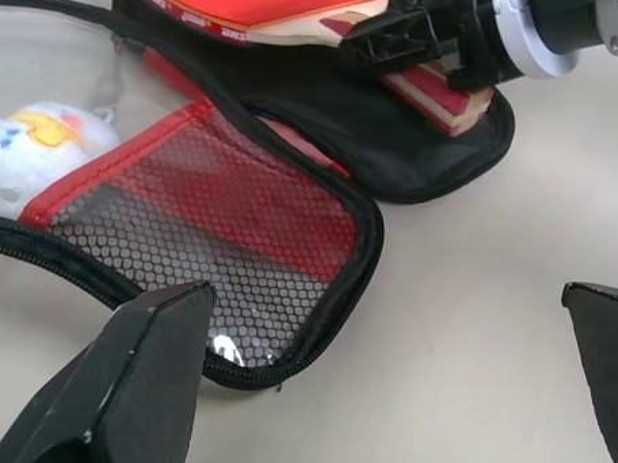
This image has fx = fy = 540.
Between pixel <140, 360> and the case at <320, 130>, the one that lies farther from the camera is the case at <320, 130>.
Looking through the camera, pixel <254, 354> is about 199 millimetres away.
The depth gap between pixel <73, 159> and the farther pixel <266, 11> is 69 millimetres.
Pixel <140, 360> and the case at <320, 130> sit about 222 millimetres from each other.
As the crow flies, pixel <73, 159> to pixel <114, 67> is 112 millimetres.
